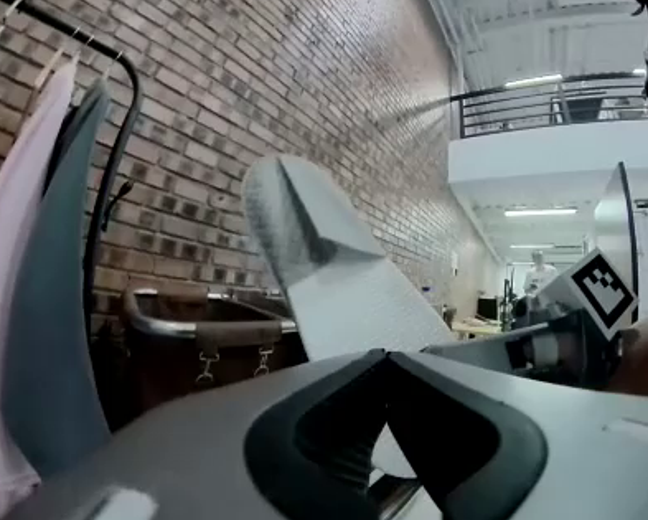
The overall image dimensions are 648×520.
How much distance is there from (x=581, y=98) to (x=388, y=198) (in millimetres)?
3397

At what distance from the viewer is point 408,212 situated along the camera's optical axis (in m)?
1.94

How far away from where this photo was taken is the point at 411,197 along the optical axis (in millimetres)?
1976

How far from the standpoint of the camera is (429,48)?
2.38 meters

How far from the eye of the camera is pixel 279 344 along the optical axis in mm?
482

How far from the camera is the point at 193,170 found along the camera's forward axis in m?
0.77

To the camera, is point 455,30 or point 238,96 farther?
point 455,30

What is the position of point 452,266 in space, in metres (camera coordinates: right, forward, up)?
(1.667, 2.970, -0.113)

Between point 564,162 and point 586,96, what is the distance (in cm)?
135.5

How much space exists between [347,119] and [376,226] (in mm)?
694

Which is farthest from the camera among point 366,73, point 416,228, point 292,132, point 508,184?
point 508,184

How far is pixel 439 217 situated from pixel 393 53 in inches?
69.06

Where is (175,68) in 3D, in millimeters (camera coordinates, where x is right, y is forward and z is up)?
(-522, 656, 595)

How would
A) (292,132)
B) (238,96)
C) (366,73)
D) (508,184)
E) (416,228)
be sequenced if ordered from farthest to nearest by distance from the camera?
(508,184), (416,228), (366,73), (292,132), (238,96)

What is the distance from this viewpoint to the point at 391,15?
1667mm

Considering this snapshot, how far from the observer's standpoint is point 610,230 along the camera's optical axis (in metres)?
0.90

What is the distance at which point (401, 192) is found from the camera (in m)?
1.84

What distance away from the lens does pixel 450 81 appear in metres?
3.06

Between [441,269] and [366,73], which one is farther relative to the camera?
[441,269]

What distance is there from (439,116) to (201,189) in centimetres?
297.0

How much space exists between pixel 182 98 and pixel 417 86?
7.646 ft

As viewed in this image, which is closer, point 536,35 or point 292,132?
point 292,132

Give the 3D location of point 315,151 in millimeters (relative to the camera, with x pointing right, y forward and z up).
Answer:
(-55, 1151, 523)
